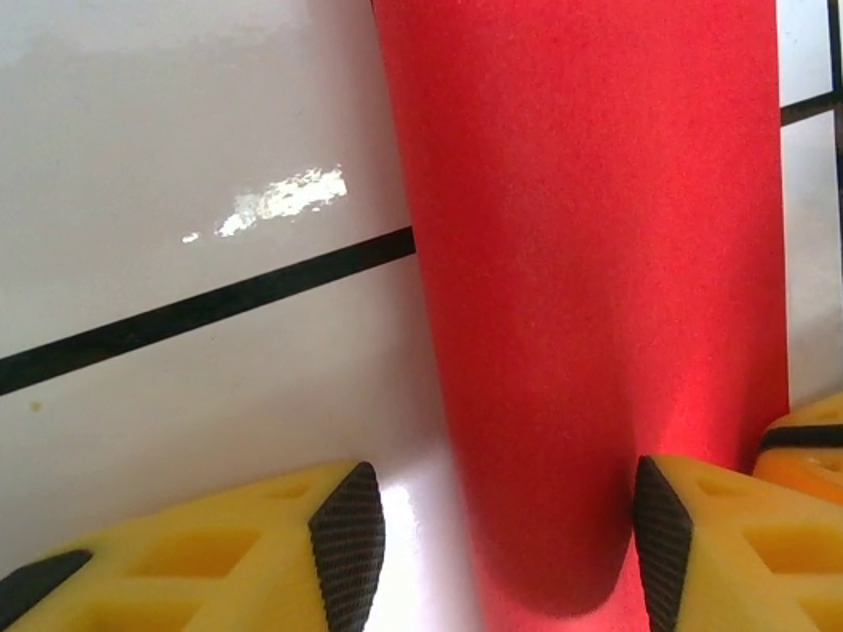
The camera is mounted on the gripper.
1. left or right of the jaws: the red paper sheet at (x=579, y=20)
Right.
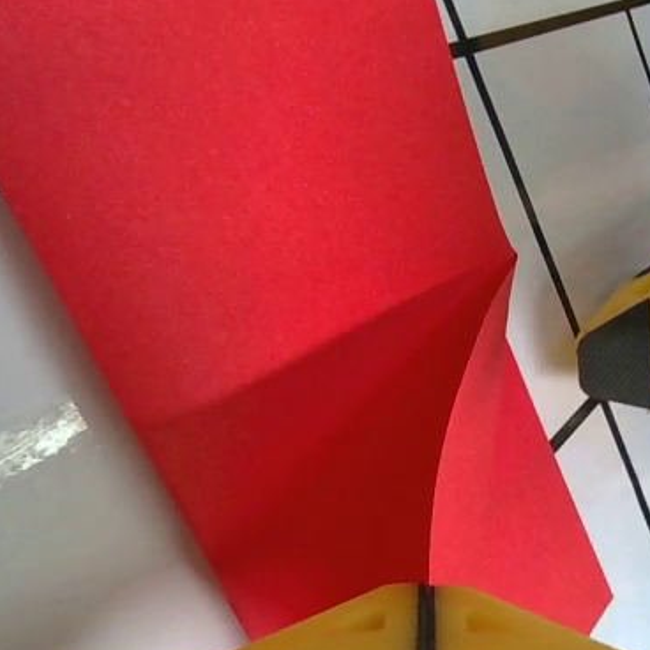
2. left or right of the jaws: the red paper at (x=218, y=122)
Left.
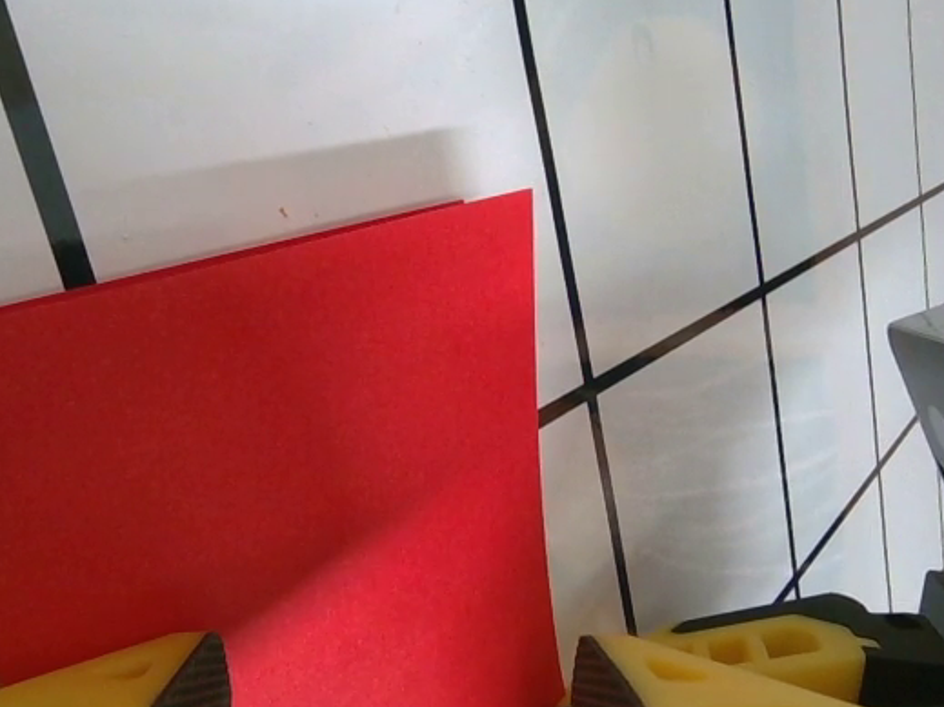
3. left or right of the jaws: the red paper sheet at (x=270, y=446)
Left.
